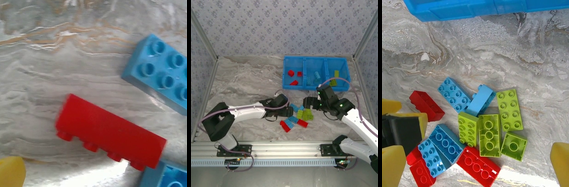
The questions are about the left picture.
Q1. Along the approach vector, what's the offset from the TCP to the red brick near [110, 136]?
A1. 1.1 centimeters

